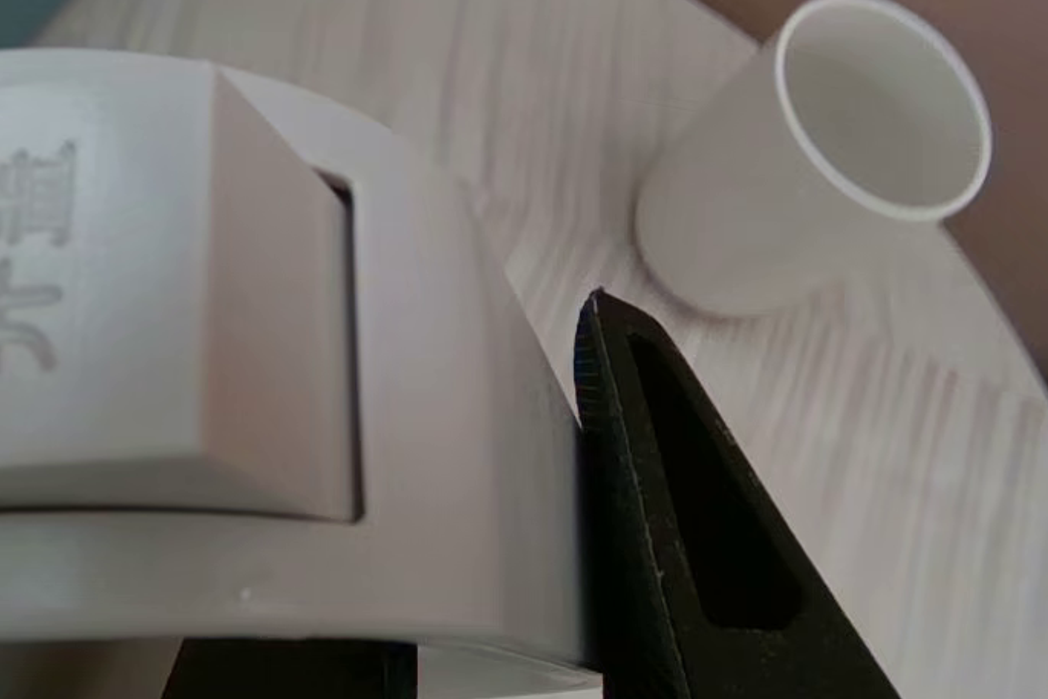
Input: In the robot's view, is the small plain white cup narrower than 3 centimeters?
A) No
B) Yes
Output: A) No
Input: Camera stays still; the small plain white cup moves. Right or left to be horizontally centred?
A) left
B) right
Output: A) left
